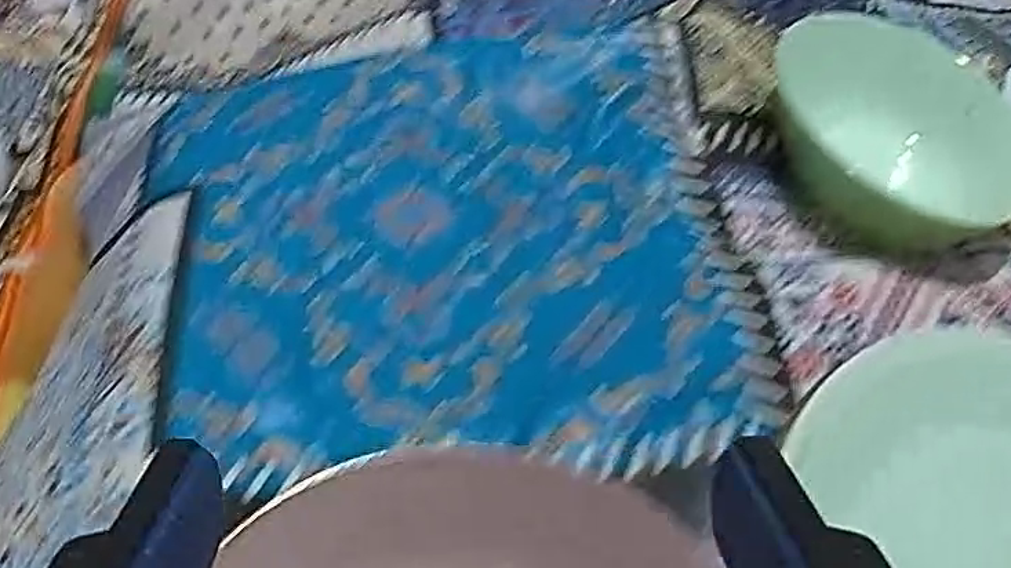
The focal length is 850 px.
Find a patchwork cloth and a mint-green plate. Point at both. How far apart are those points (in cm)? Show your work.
Patchwork cloth: pixel (472, 243), depth ≈ 35.2 cm
Mint-green plate: pixel (993, 473), depth ≈ 26.7 cm
Gap across the image ≈ 21.4 cm
Depth gap = 35.2 − 26.7 = 8.5 cm
Total distance = √(gap across the image² + depth gap²) = √(21.4² + 8.5²) = 23.0 cm
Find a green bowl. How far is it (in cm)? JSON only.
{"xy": [909, 149], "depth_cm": 40.6}
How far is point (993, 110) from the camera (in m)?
0.382
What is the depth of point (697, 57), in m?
0.410
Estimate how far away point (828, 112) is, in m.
0.409
